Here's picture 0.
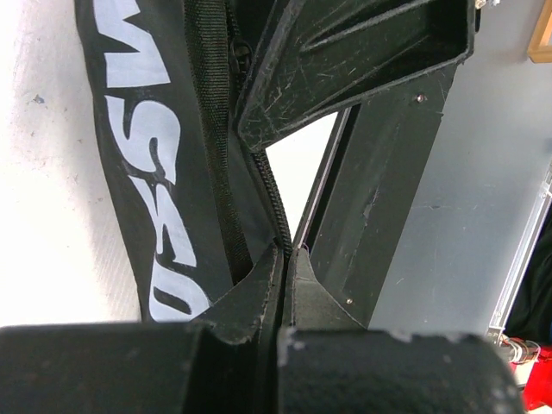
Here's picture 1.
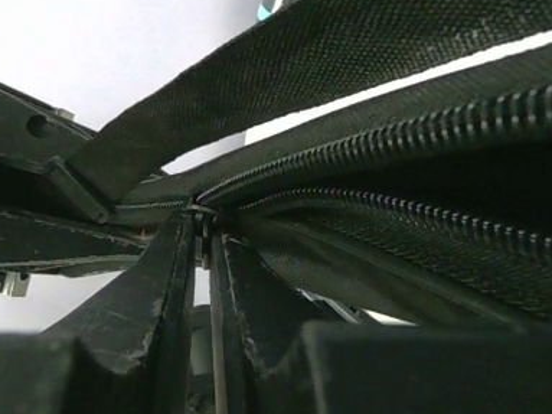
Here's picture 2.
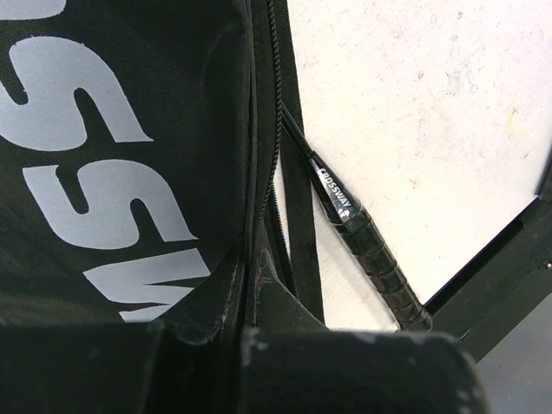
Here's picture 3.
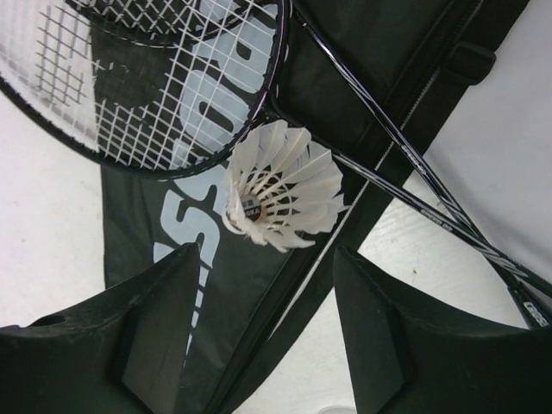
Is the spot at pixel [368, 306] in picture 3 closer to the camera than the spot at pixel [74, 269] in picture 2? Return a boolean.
true
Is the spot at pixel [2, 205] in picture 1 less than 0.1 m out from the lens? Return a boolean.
false
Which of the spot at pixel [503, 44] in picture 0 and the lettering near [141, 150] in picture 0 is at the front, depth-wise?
the lettering near [141, 150] in picture 0
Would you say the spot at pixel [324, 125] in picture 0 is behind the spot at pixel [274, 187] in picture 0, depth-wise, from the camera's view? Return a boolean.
true
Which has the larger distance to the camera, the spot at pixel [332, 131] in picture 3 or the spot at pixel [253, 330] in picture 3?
the spot at pixel [253, 330] in picture 3
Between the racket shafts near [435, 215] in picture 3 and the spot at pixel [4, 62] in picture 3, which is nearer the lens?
the racket shafts near [435, 215] in picture 3
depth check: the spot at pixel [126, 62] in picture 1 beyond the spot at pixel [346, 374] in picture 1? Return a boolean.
true
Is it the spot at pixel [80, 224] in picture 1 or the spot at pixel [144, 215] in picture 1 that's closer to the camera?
the spot at pixel [144, 215] in picture 1
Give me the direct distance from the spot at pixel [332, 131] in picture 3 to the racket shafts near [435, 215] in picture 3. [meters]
0.07 m
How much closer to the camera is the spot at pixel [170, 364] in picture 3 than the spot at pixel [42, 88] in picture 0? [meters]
0.12 m
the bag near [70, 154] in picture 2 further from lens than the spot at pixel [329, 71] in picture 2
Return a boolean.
false
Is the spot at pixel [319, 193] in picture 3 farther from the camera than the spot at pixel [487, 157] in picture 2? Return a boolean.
false
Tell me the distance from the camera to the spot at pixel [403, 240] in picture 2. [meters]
0.31 m
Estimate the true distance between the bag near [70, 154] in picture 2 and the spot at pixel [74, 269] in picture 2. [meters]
0.07 m
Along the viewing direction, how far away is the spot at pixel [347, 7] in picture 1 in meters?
0.09 m
